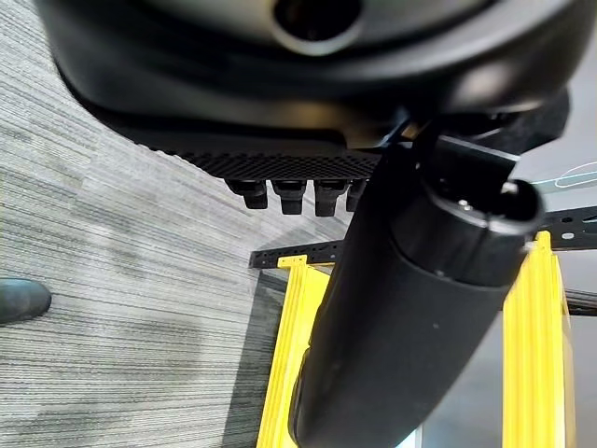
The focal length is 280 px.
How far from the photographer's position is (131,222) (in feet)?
1.883

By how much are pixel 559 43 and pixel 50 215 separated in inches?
26.24

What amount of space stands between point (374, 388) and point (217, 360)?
2.205ft

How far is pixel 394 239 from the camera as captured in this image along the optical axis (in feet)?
0.218

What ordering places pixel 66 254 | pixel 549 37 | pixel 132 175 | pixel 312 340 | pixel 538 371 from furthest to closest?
pixel 132 175 → pixel 66 254 → pixel 538 371 → pixel 312 340 → pixel 549 37

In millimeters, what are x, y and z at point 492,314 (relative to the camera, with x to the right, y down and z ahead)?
(43, 19, 68)

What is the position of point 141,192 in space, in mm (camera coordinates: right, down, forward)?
(-355, -89, 591)

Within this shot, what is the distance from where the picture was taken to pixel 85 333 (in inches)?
20.03

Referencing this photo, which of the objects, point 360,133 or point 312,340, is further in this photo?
point 312,340

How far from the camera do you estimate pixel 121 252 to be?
558 millimetres

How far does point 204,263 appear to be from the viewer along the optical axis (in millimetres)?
666

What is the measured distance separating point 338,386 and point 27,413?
24.86 inches

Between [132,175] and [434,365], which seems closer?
[434,365]

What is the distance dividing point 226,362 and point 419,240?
0.724 metres

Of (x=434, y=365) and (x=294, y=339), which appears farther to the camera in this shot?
(x=294, y=339)

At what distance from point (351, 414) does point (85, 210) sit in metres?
0.621

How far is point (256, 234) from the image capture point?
0.764 metres

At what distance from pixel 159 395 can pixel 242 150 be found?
68.5 cm

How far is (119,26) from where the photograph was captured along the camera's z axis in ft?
0.145

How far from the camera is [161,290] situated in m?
0.599

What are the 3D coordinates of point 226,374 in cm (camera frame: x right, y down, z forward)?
(-20.4, 33.2, 67.6)

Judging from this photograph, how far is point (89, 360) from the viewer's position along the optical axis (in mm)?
509

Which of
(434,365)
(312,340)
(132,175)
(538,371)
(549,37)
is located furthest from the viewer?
(132,175)
